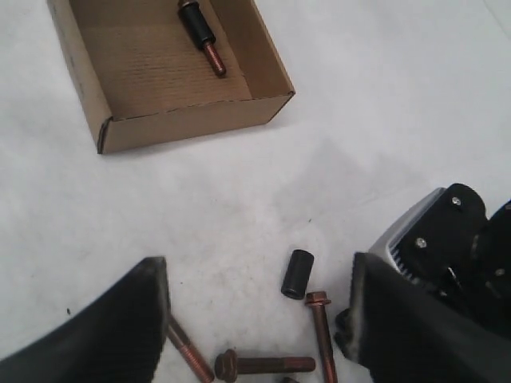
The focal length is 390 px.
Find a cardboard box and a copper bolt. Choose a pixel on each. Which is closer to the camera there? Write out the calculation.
Cardboard box: at (149, 89), depth ≈ 31.0 cm
Copper bolt: at (178, 337), depth ≈ 24.8 cm
Comparison: 24.8 < 31.0
Answer: copper bolt
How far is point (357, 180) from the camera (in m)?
0.371
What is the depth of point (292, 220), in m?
0.324
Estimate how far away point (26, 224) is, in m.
0.241
